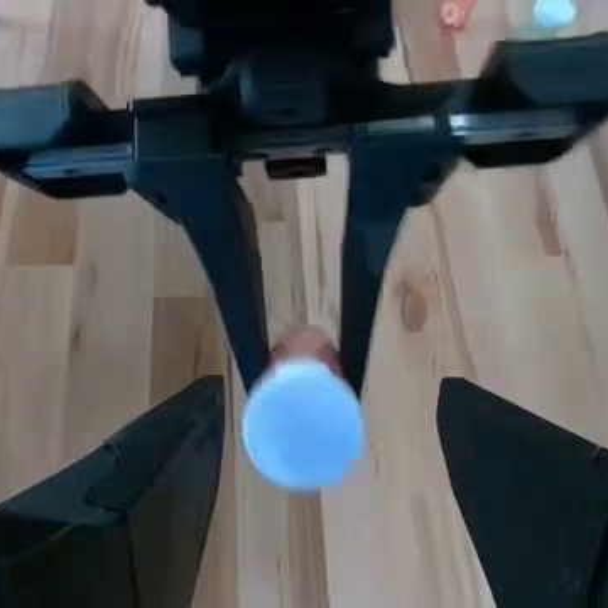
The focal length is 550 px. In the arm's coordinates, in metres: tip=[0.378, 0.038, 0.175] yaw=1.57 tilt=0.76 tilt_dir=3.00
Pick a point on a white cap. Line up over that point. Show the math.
White cap: pixel (301, 412)
Going straight down, the gripper lands at: (337, 410)
Error right in the image ≈ -0.007 m
Error up in the image ≈ -0.001 m
Image right, in the arm's axes = (cos(yaw), sin(yaw)) = (cos(1.57), sin(1.57)) = (0.001, 1.000)
Image up, in the arm's axes = (-sin(yaw), cos(yaw)) = (-1.000, 0.001)
Move = error right · image right + error up · image up = -0.007 · (0.001, 1.000) + (-0.001) · (-1.000, 0.001) = (0.001, -0.007) m
Target = tip + move = (0.378, 0.038) + (0.001, -0.007) = (0.379, 0.031) m
Length of the move = √(0.001² + (-0.007)²) = 0.007 m
Already lined up (within 0.02 m)? 0.007 < 0.02, so yes
